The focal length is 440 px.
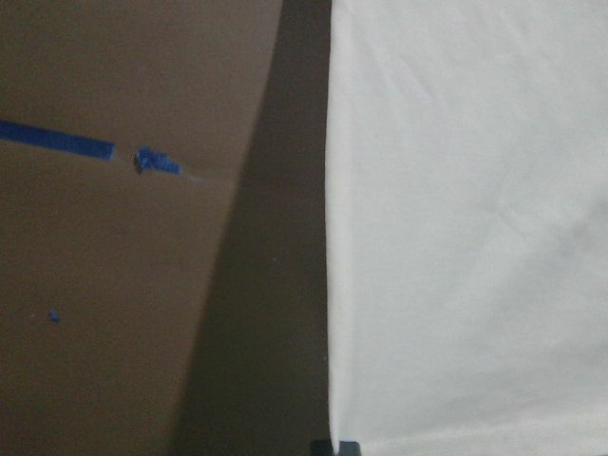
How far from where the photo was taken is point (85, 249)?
0.248 m

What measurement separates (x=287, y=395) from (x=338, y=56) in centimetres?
20.3

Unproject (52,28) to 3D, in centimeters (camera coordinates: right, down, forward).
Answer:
(-13.2, -10.6, 23.1)

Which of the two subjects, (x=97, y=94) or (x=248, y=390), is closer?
(x=97, y=94)

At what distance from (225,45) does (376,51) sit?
0.084 metres

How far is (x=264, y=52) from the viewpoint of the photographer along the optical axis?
0.800 feet

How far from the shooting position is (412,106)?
0.253m

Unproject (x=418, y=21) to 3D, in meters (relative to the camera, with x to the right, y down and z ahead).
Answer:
(0.064, -0.118, 0.248)

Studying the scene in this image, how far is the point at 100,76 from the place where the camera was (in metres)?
0.237

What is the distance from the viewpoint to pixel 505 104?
0.258 meters

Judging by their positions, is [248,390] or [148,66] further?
[248,390]

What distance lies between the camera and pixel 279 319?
26.5cm

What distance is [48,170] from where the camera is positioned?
240mm

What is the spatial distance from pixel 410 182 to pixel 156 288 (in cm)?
16.1

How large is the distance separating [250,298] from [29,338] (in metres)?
0.127

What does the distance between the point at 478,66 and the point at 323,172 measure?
10.8cm

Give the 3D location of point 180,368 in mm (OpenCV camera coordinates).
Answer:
(-74, 82, 263)

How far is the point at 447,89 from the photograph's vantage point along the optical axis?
0.254 metres

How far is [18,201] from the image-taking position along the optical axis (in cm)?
24.1

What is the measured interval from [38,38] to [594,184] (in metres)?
0.325
